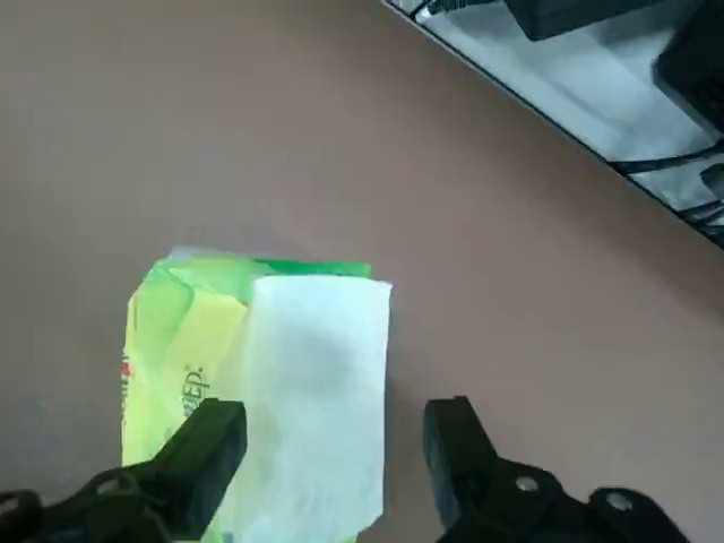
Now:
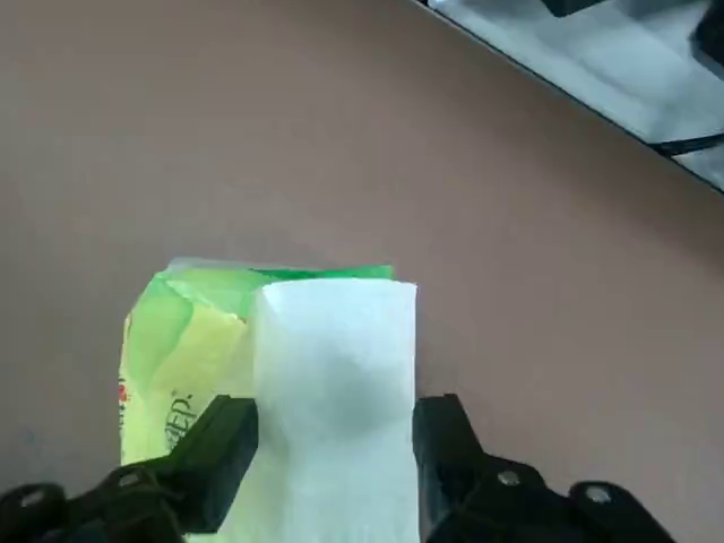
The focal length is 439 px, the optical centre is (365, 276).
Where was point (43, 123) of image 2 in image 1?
[52, 114]
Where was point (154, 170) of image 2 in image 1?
[156, 163]
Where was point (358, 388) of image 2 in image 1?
[337, 369]
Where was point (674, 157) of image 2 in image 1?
[630, 175]
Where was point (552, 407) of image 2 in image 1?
[510, 394]
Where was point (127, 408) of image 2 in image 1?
[130, 383]
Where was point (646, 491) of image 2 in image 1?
[587, 470]
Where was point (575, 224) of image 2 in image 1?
[539, 232]
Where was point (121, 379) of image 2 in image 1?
[125, 357]
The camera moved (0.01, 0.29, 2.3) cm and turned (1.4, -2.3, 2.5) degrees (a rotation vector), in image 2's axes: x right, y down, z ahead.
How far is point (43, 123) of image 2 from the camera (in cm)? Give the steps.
Match in image 1: (52, 114)
Lens distortion: small
With the camera's turn undone = (52, 114) rotated by (-1.4, 2.3, -2.5) degrees = (74, 143)
Shift in x = 74 - 43 = 31 px
Pixels from centre = 74 - 365 = -291 px
Depth = (focal length * move right - pixels from centre * move ahead) / shift = (439 * 0.01 - (-291) * 2.3) / 31 = (4.39 - (-669.3)) / 31 = 673.69 / 31 = 21.7 cm
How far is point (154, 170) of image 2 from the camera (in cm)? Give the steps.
Match in image 1: (156, 163)
Lens distortion: small
With the camera's turn undone = (156, 163) rotated by (-1.4, 2.3, -2.5) degrees = (174, 185)
Shift in x = 174 - 154 = 20 px
Pixels from centre = 174 - 365 = -191 px
Depth = (focal length * move right - pixels from centre * move ahead) / shift = (439 * 0.01 - (-191) * 2.3) / 20 = (4.39 - (-439.3)) / 20 = 443.69 / 20 = 22.2 cm
